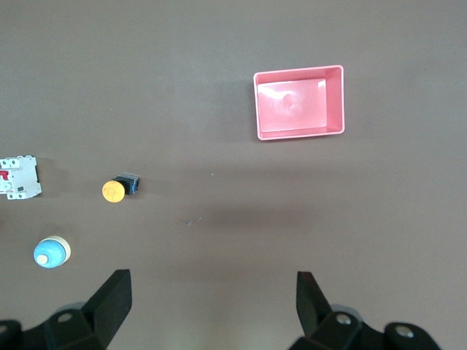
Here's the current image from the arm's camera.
**How much reach is still needed along the approach axis to get level with the yellow button near [112, 189] in meters? Tell me briefly.**
Close to 0.328 m.

**What two moves in the plane perpendicular to the gripper's axis would put the TCP in line with the pink box near [299, 101] in meters? Reply in plain English.**
0.133 m right and 0.155 m up to line up with the pink box near [299, 101].

**Which way, and how far, should the hand shift sideways to be centered on the yellow button near [112, 189] in meters? Tell me briefly.**
Probably 0.199 m left.

**how far is the pink box near [299, 101] in front of gripper along the direction its pointing
[meters] Tell me briefly.**
0.379 m ahead.

